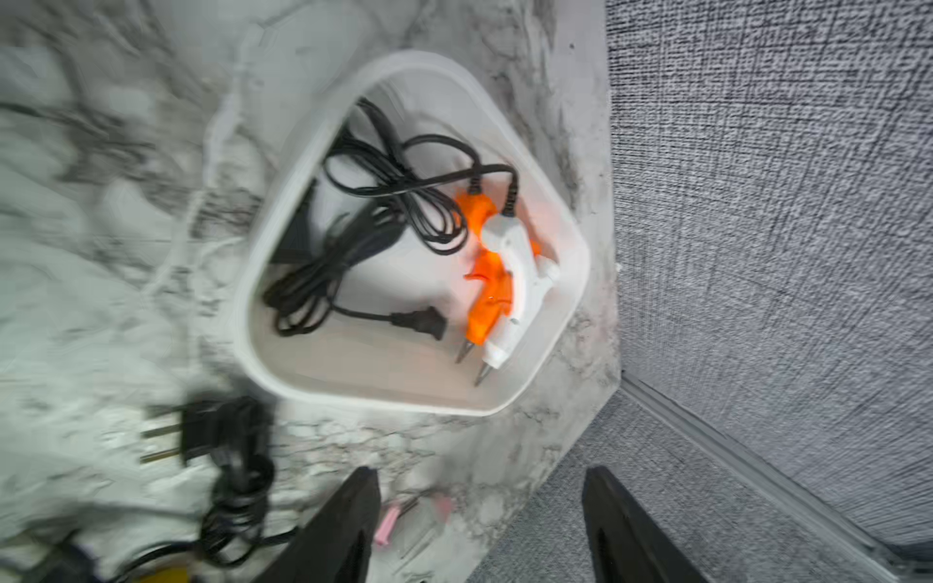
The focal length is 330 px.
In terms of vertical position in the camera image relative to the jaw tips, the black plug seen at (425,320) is further up.
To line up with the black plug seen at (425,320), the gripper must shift left.
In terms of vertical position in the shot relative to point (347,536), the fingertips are further up.
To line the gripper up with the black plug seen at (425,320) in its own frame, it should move 40 millimeters to the left and 43 millimeters down.
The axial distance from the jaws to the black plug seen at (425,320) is 159 millimeters.
